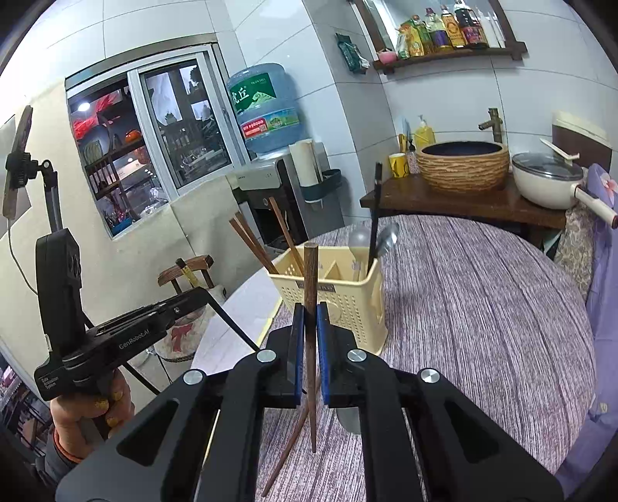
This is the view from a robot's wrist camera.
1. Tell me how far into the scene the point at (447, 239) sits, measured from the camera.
It's roughly 50.3 cm from the lens.
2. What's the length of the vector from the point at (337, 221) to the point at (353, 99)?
roughly 55.8 cm
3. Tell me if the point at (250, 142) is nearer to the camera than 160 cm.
Yes.
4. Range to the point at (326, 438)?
The camera is 22.8 cm from the point at (326, 438).
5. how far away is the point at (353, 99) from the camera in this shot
Estimated at 83.2 cm.
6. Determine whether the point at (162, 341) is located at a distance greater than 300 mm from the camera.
Yes.
